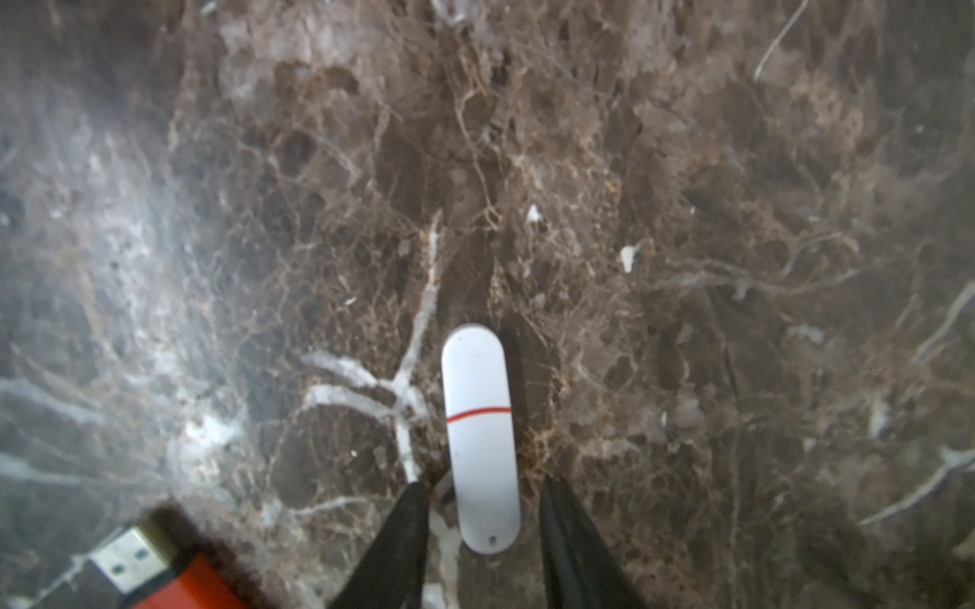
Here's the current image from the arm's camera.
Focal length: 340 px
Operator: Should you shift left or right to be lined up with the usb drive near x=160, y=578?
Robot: Left.
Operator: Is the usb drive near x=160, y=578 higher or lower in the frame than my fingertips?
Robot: Lower.
